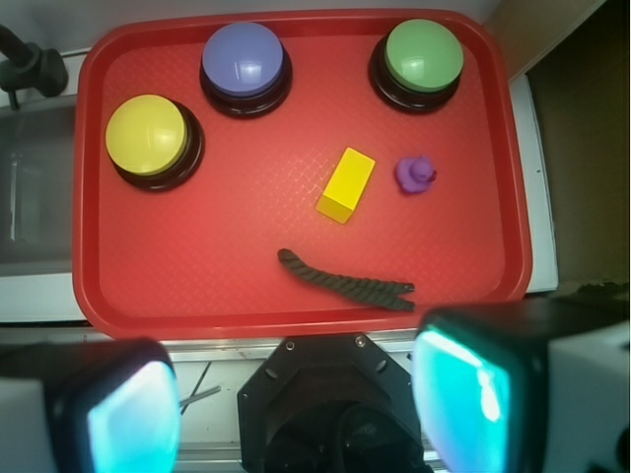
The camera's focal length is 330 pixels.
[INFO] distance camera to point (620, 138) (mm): 228
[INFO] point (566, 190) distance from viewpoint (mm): 290
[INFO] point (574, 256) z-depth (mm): 287
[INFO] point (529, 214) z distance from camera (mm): 303
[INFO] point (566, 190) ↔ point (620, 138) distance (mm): 71
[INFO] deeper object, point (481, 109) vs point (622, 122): point (481, 109)
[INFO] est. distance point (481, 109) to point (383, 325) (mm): 228
